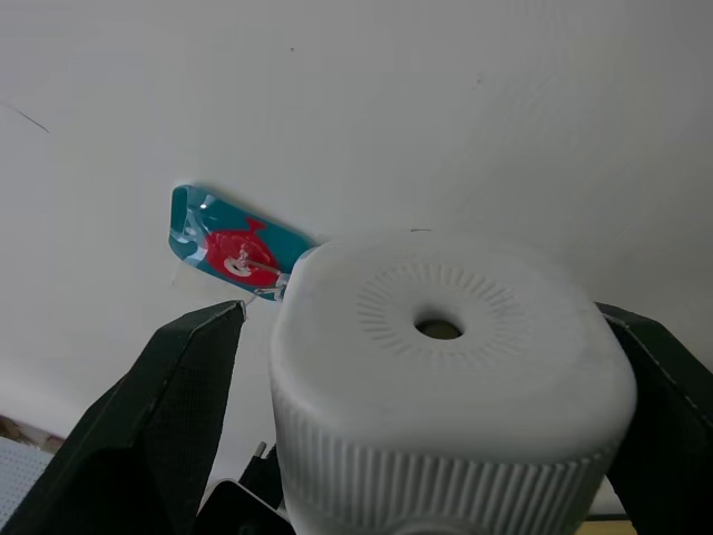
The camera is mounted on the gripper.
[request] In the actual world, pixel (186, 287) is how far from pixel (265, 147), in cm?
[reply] 12.3
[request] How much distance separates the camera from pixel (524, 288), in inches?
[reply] 3.2
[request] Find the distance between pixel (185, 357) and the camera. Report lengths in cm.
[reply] 7.0
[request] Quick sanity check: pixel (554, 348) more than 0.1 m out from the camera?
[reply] no
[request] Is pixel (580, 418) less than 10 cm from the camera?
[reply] yes
